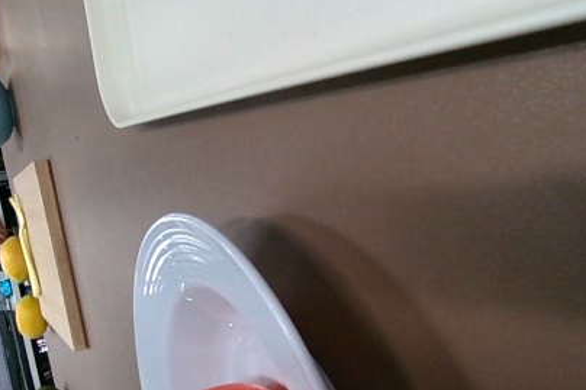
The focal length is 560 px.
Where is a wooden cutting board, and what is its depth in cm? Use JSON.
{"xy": [35, 190], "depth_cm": 70.0}
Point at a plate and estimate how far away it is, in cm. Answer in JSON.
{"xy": [212, 328], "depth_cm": 25.8}
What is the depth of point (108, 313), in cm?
54.9
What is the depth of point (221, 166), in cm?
25.5
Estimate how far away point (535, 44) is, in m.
0.115
